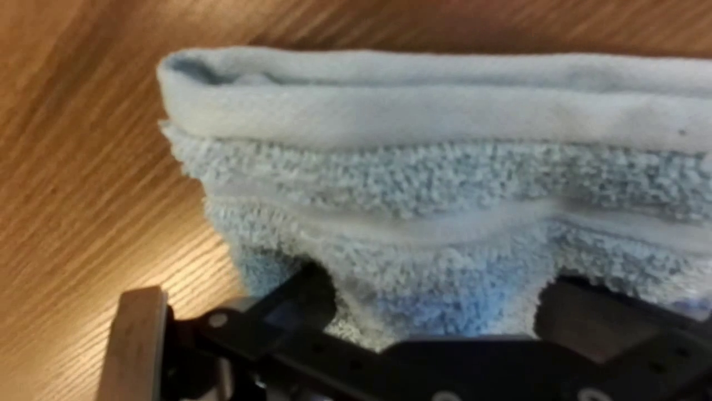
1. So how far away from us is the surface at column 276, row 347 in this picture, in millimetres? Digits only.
88
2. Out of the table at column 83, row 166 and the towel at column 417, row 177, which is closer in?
towel
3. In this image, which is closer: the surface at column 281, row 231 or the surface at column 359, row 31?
surface at column 359, row 31
